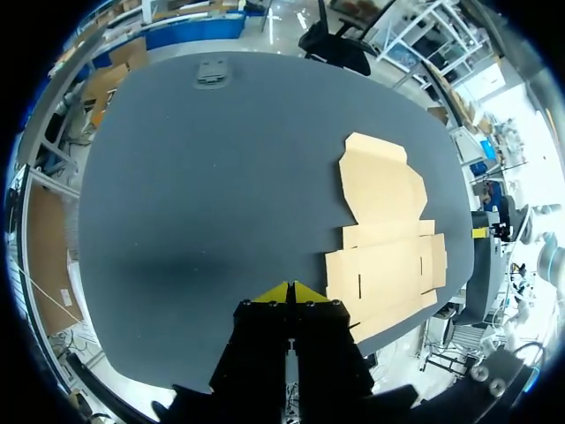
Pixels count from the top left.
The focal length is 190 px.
If I'm looking through this camera, how far away is the surface at (259,264)? Tell me briefly.
The depth is 9.9 inches.

please estimate depth for the surface at (258,295)
Tell me briefly.
9.5 inches, roughly.

Camera distance of the surface at (448,244)? Tell me briefly.
The camera is 15.8 inches from the surface at (448,244).

Is the surface at (214,235) further away from the camera than the surface at (312,102)?
nope

How far would I have to move to get from the surface at (312,102) to the surface at (258,295) in a straight line? Tell me briefly.
The distance is about 14.3 inches.

I need to know: is the surface at (408,302) over 8 inches from the camera?
yep

The surface at (214,235) from the surface at (448,244), distance? Tell me briefly.
Roughly 23.6 inches in a straight line.

Guess how far the surface at (401,285) is from the lens. Tell me briefly.
Estimated at 12.6 inches.

